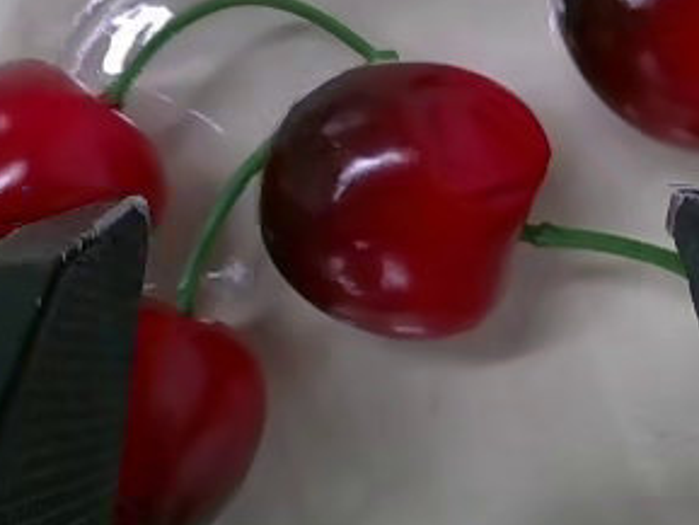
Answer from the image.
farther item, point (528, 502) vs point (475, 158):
point (528, 502)
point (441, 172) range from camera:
9.9 cm
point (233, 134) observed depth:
12.8 cm
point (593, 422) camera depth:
12.1 cm
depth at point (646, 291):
11.9 cm
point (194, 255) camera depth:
12.7 cm
